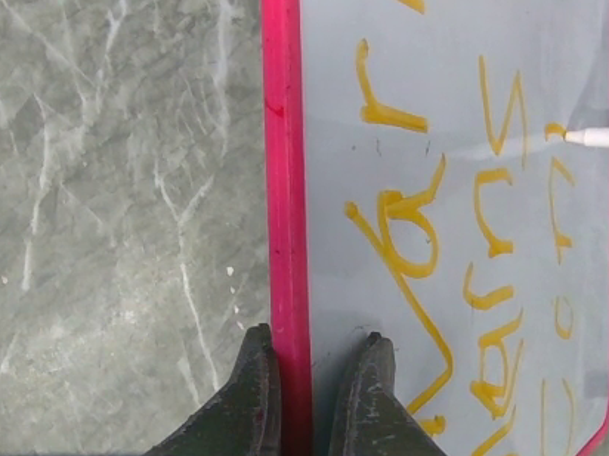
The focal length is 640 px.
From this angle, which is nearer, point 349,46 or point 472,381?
point 349,46

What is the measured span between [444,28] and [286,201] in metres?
0.08

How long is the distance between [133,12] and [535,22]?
20.3 centimetres

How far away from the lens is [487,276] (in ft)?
0.65

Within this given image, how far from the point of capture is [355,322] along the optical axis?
0.455 feet

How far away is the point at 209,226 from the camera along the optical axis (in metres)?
0.34

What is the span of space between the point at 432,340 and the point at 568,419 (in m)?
0.13

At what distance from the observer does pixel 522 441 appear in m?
0.22

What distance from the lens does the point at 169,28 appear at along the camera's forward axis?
0.34 meters

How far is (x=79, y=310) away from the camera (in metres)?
0.33

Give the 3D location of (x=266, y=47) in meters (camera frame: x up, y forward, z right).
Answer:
(0.034, 0.126, -0.007)

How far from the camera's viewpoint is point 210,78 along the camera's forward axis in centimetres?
33.9

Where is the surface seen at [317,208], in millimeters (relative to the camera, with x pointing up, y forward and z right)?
(4, 130, 3)

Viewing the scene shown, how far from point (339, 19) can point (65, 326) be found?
251 mm

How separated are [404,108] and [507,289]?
3.31 inches

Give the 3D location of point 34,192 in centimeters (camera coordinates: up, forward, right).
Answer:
(1.7, 33.0, -13.4)

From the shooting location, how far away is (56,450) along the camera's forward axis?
331 mm

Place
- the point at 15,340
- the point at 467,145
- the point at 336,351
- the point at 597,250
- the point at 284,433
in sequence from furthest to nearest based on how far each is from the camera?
the point at 15,340 > the point at 597,250 > the point at 467,145 > the point at 336,351 > the point at 284,433

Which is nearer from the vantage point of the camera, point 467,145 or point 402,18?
point 402,18

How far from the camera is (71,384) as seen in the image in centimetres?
33.2

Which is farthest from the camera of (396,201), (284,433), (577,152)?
(577,152)

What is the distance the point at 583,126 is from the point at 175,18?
20.7 centimetres
